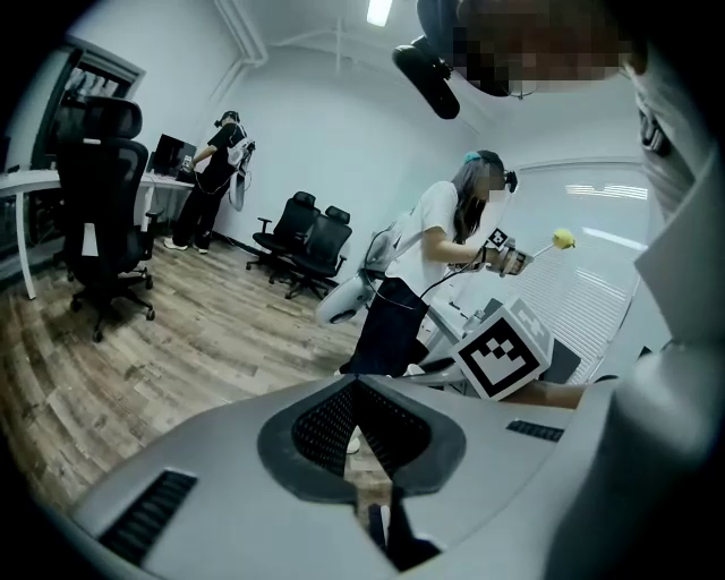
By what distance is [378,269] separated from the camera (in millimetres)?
809

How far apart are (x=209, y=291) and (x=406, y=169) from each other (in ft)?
9.120

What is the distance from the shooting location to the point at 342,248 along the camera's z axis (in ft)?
8.063

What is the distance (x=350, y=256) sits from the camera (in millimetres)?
2507

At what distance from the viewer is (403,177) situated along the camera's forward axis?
213.6 cm

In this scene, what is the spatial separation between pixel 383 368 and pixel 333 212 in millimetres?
2059

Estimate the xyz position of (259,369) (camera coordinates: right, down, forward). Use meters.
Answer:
(-0.613, 0.489, 0.911)

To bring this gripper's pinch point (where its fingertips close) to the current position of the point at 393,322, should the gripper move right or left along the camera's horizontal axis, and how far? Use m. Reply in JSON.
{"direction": "right", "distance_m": 0.136}

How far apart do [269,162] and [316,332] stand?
92.71 inches

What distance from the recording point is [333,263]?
7.474ft

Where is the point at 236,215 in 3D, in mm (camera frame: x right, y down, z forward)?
(-1830, -1112, 2096)

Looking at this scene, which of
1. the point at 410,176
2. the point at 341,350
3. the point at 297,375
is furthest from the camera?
the point at 410,176

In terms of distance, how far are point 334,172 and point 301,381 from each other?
2.430 metres

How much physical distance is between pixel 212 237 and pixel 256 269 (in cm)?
114.3

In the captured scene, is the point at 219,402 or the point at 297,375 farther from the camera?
the point at 297,375

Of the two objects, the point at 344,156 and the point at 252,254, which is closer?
the point at 344,156

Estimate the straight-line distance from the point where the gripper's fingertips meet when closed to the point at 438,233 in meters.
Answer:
0.635

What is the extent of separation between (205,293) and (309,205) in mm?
1635

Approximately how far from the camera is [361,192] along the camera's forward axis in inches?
85.72

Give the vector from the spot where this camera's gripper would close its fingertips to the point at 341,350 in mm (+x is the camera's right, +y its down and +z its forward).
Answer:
(-170, 485, 1368)

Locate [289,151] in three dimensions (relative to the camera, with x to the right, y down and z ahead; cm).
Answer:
(-95.8, -190.7, 185.6)

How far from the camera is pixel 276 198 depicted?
209.6 centimetres

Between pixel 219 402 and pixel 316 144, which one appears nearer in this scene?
pixel 219 402

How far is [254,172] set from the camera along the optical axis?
190.0 cm

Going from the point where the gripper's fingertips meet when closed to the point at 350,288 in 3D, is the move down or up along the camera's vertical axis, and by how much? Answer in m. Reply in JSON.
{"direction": "up", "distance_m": 0.065}

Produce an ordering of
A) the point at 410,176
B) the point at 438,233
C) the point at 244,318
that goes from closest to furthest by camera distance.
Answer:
the point at 438,233, the point at 244,318, the point at 410,176

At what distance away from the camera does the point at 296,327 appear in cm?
144.9
